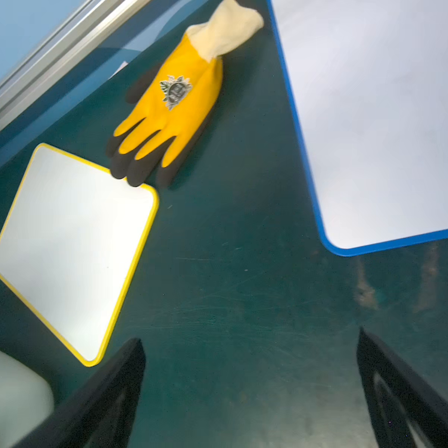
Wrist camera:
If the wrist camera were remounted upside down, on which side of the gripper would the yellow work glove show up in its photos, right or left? right
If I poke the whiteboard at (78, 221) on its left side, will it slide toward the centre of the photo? yes
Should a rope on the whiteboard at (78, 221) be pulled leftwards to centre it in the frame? no
